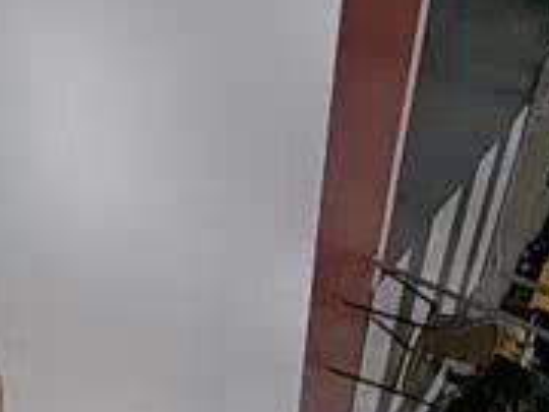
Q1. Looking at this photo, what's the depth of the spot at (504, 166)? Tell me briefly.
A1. It's 629.3 centimetres away.

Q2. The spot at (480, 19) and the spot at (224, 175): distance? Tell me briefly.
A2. Best guess: 403.6 centimetres.

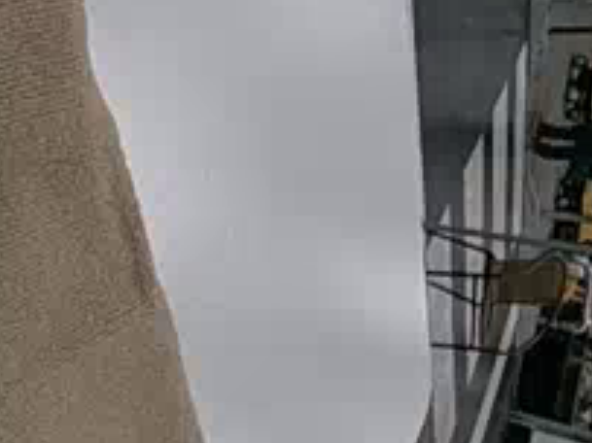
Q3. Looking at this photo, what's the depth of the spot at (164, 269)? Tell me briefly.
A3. It's 28.7 centimetres away.

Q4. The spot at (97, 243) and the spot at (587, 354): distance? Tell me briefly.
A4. Best guess: 977.8 centimetres.

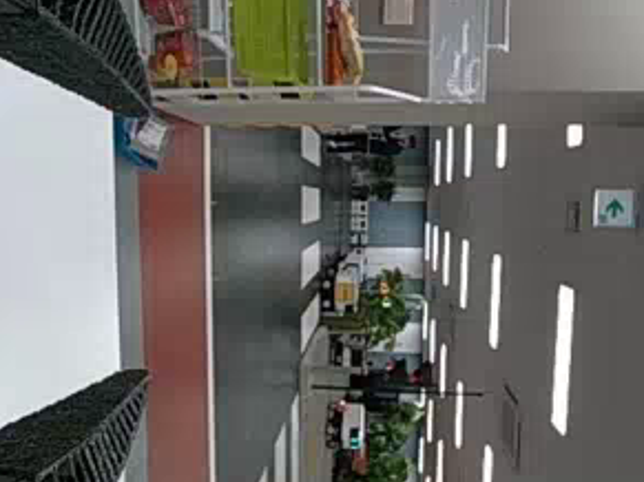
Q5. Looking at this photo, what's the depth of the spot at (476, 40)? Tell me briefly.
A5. It's 159.7 centimetres away.

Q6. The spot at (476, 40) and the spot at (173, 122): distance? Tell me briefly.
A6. Best guess: 179.0 centimetres.

